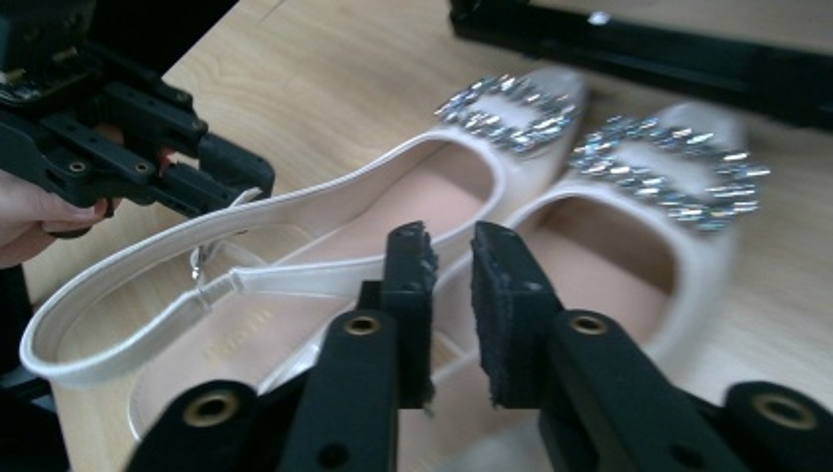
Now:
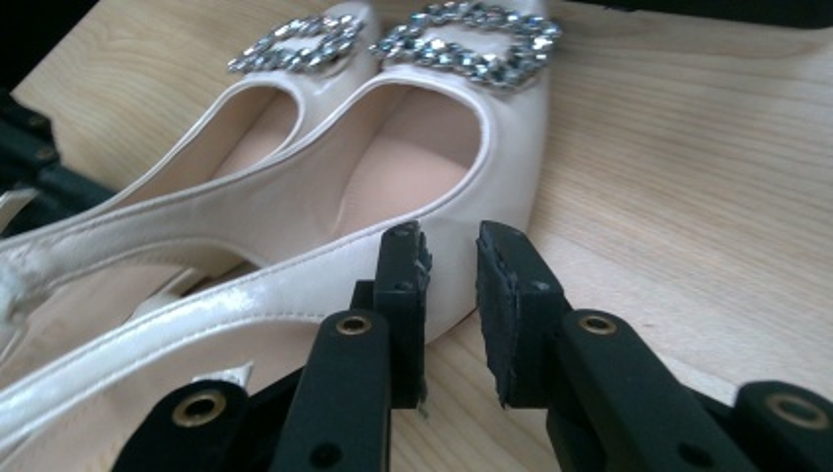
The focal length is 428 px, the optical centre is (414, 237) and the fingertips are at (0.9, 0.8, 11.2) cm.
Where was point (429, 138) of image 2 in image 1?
[607, 244]
